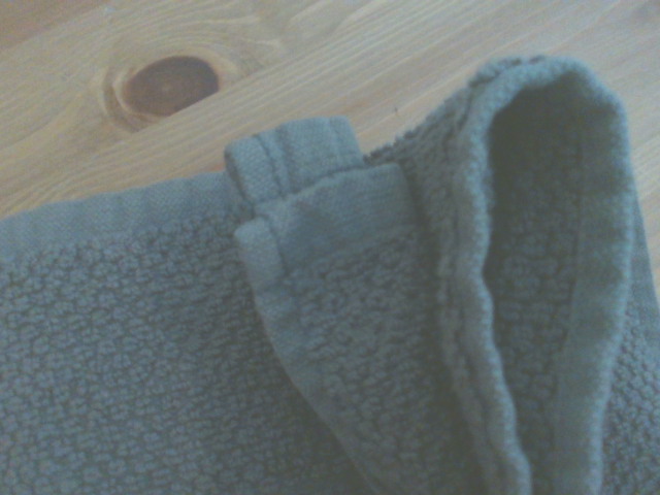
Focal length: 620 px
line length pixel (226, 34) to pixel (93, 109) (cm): 5.3
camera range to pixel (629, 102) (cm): 23.9
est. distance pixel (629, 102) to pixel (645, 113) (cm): 0.7
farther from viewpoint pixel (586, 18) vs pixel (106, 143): pixel (586, 18)
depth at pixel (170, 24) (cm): 22.0
